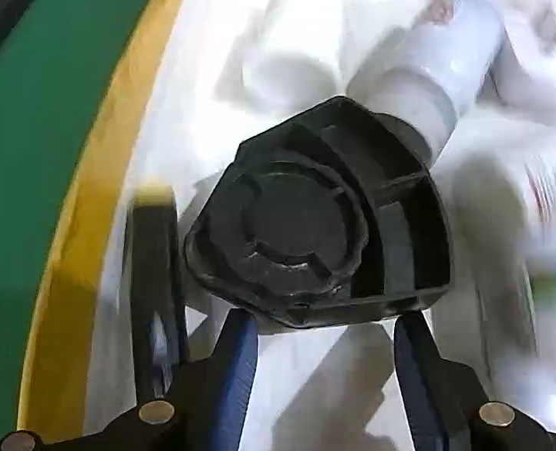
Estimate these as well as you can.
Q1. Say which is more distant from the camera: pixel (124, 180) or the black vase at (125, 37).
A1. Black vase not visible

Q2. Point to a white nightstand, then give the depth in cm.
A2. Not found

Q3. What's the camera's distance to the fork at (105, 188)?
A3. Not found

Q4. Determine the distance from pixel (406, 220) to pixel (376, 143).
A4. 2.1 centimetres

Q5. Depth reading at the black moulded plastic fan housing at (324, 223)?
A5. 10.5 centimetres

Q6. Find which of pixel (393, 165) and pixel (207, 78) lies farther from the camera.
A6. Pixel (207, 78)

